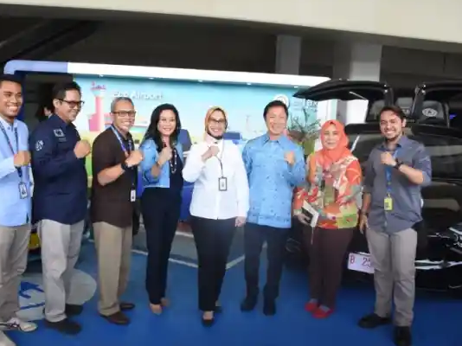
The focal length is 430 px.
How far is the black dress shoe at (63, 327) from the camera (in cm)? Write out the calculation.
Opposite edges: (45, 319), (80, 330)
Physical size across the line of sight ≈ 24.5 cm
Size in the image = √((80 − 45)² + (330 − 319)²) = 37 px
Distance = focal length × physical size / size in the image = 430 × 24.5 / 37 = 284.7 cm
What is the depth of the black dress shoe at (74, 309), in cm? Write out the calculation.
Opposite edges: (65, 307), (83, 309)
Physical size across the line of sight ≈ 12.9 cm
Size in the image = √((83 − 65)² + (309 − 307)²) = 18 px
Distance = focal length × physical size / size in the image = 430 × 12.9 / 18 = 308.2 cm
